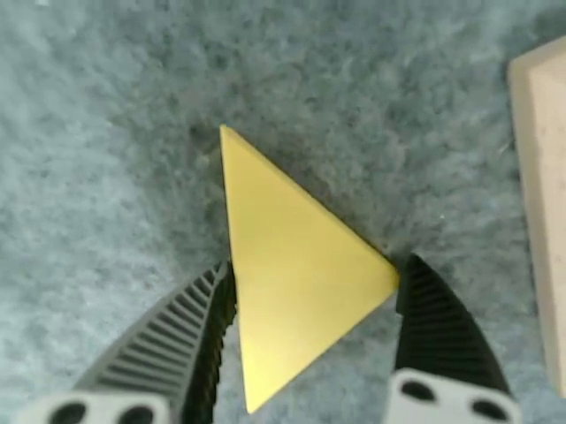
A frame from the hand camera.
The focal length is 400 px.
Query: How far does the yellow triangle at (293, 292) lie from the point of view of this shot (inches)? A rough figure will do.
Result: 4
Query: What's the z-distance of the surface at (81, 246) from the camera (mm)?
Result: 108
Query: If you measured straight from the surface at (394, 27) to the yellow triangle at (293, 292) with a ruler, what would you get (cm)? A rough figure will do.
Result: 7
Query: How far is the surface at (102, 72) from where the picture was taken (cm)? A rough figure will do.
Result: 9
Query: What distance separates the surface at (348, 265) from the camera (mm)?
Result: 111
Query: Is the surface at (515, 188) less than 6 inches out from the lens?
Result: Yes.
